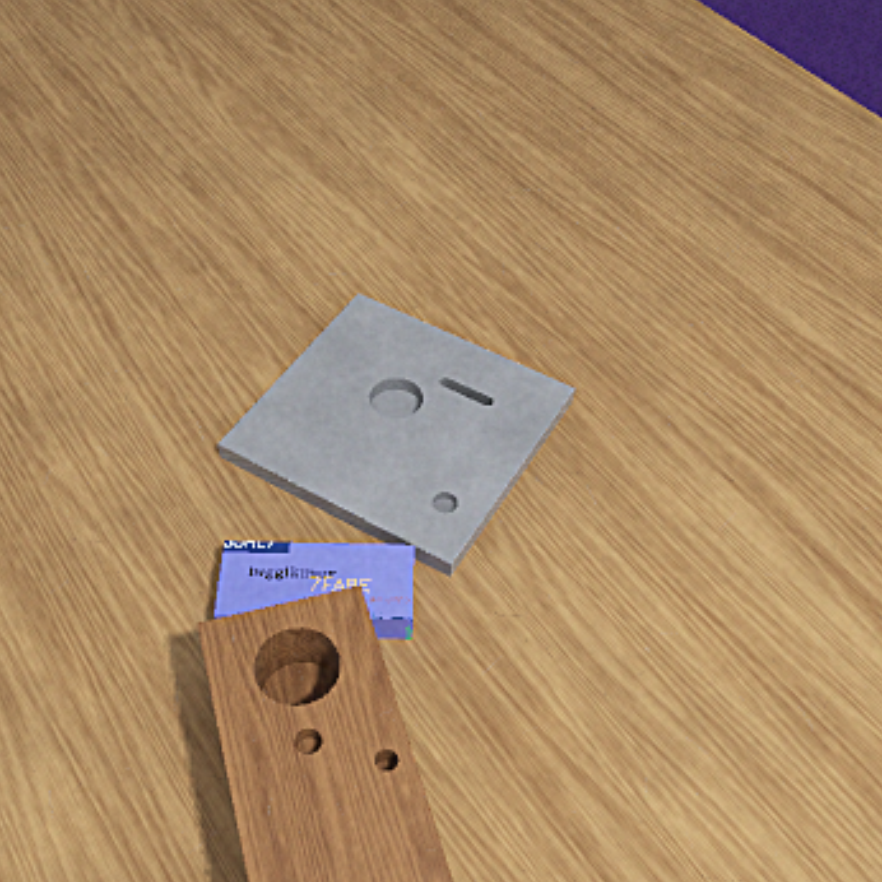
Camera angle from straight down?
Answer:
40 deg
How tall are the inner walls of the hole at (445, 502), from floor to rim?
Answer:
0.6cm
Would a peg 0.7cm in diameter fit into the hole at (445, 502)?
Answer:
yep
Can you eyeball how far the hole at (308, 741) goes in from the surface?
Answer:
1.0cm
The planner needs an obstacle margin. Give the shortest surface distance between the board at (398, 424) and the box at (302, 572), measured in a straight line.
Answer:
0.5cm
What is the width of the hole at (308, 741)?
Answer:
1.2cm
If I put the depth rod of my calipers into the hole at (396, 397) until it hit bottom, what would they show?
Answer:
1.1cm
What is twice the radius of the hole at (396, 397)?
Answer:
3.4cm
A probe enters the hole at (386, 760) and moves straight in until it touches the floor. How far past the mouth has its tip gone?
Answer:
1.3cm
